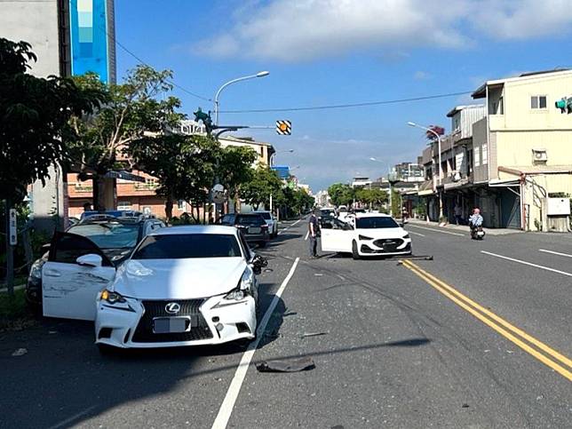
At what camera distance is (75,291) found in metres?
9.17

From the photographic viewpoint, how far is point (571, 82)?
44.4m

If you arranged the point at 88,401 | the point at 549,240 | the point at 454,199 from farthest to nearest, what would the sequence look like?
the point at 454,199 > the point at 549,240 > the point at 88,401

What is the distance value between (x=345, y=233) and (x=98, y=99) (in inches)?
486

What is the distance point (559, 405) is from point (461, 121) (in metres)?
54.6

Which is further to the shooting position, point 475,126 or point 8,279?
point 475,126

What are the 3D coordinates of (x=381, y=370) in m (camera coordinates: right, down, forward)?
(0.99, 1.62, 6.98)

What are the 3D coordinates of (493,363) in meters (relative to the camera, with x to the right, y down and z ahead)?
(2.19, 1.58, 7.14)

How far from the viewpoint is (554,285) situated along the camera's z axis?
1383 centimetres

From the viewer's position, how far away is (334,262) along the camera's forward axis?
21.0 metres

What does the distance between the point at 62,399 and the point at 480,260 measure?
16262mm

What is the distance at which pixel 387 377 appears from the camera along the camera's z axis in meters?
6.73

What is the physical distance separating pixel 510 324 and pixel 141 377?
5.20 metres

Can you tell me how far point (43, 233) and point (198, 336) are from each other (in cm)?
1394

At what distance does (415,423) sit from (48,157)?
745cm

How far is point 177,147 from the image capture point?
26.7 metres

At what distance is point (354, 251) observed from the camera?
846 inches

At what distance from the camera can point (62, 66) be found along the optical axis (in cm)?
2152

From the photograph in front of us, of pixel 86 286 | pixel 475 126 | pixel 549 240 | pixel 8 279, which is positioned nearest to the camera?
pixel 86 286

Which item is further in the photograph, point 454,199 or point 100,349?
point 454,199

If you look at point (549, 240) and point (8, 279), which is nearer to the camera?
point (8, 279)

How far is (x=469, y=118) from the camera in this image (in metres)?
57.2

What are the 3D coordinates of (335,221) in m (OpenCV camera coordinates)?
(1.75, 0.25, 23.92)
